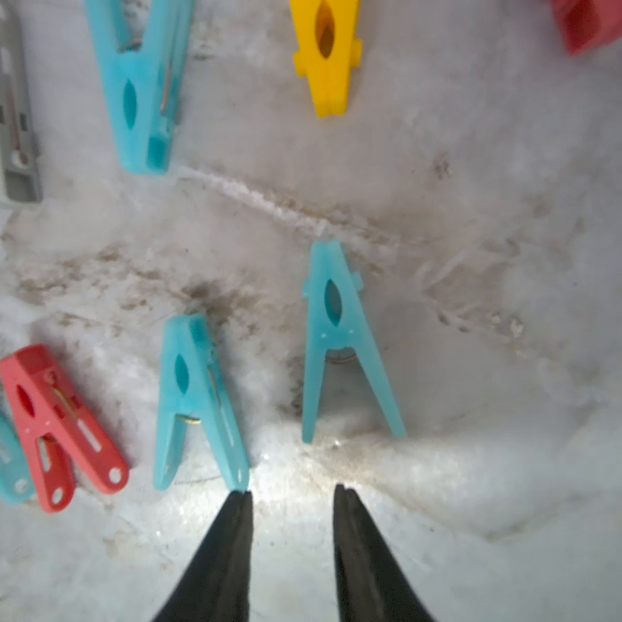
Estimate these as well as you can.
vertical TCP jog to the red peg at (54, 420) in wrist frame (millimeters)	up by 6
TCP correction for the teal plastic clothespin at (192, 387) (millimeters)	left by 31; up by 22
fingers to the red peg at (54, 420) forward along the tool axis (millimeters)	24
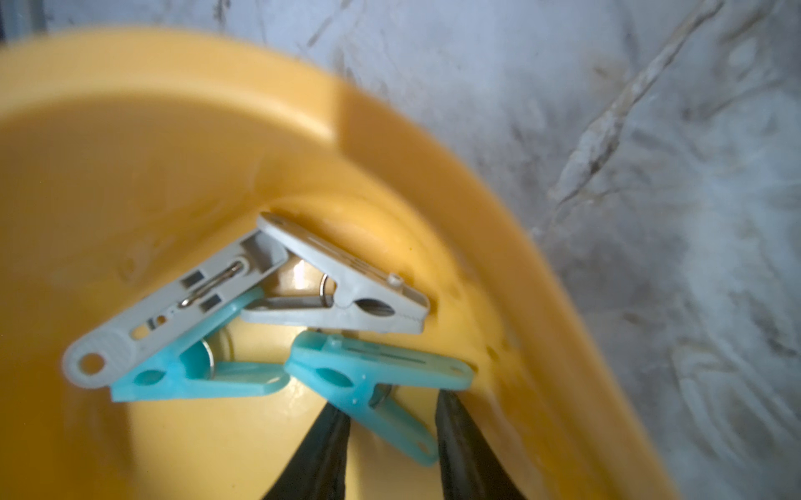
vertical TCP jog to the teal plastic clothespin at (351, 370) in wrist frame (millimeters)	up by 19
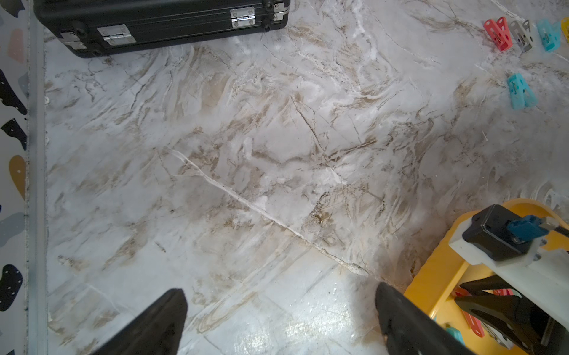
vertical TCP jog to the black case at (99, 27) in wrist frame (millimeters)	up by 136
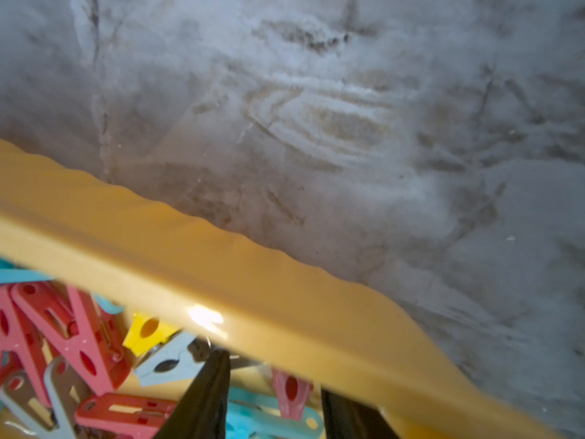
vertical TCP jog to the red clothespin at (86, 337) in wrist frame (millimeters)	up by 5
